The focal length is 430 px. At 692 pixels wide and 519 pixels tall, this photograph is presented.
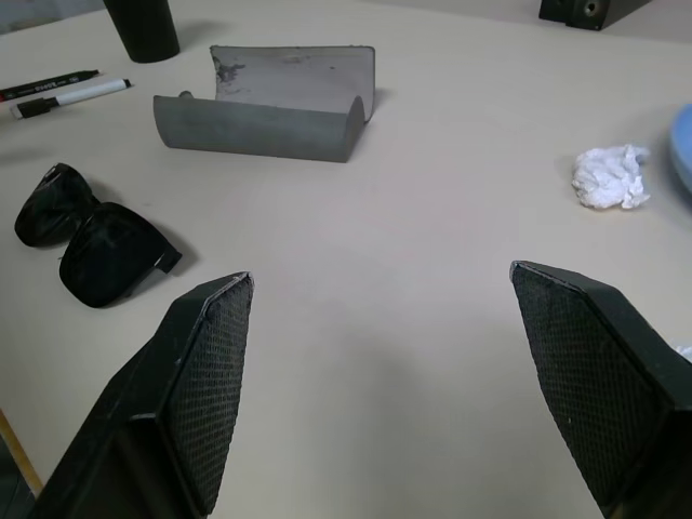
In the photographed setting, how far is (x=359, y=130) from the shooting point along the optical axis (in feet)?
1.035

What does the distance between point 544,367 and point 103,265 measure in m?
0.213

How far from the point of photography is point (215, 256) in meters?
0.235

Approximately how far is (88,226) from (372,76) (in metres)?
0.234

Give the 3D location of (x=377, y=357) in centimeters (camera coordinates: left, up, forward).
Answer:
(-1.5, -3.9, 16.9)

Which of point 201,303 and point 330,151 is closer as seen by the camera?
point 201,303

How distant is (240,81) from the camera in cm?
36.9

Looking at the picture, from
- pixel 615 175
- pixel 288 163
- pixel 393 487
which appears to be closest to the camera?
pixel 393 487

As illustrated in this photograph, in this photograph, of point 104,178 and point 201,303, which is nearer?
point 201,303

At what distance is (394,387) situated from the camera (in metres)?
0.154

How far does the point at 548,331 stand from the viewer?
8.4 cm

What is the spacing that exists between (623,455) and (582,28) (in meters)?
0.543

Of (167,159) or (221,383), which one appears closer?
(221,383)

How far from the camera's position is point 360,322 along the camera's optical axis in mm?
188

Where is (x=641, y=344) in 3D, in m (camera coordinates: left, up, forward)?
(-0.044, -0.012, 0.061)

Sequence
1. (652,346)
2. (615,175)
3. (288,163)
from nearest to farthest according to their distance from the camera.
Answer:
(652,346)
(615,175)
(288,163)

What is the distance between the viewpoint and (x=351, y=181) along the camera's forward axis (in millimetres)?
278

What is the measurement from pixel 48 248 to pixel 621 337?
0.290 m

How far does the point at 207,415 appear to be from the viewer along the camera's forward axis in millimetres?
69

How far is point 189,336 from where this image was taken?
6.6 centimetres

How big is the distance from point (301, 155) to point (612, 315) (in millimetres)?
258

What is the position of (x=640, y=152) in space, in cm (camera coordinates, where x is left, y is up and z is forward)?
(-18.1, 6.4, 25.3)

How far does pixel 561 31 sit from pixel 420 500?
52.7 centimetres
